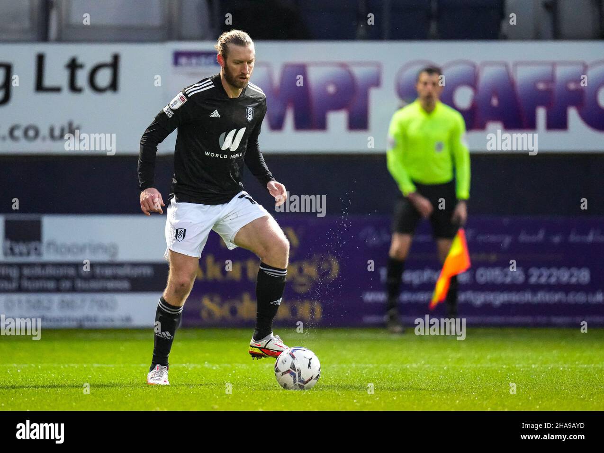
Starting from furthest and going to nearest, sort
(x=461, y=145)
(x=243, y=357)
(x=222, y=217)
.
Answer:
(x=461, y=145), (x=243, y=357), (x=222, y=217)

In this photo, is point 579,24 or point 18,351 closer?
point 18,351

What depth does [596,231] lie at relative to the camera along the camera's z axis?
67.4 feet

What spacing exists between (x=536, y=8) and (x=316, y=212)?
360cm

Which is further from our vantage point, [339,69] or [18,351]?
[339,69]

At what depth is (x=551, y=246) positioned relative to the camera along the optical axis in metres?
20.6

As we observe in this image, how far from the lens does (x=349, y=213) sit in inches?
888

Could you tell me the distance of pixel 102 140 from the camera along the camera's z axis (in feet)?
71.0

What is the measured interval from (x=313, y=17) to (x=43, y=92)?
3.37m

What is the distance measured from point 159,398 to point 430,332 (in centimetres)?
1045

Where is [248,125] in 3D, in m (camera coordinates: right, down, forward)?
(-0.31, -0.59, 11.09)

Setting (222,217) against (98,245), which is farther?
(98,245)

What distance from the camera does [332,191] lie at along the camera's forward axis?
2242 centimetres

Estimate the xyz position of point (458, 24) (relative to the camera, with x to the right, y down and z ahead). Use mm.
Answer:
(1867, -2400, 22439)

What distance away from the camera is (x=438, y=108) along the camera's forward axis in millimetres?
20298

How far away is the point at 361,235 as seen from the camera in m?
20.6

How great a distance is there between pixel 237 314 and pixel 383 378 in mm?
8810

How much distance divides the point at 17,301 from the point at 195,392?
10.5 metres

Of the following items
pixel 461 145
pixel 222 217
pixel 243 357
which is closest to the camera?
pixel 222 217

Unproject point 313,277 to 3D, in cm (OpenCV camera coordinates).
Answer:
(12, 55, 2036)

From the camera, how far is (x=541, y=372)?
12642 mm

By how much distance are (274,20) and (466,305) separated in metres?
4.24

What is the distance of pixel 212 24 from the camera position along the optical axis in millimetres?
22202
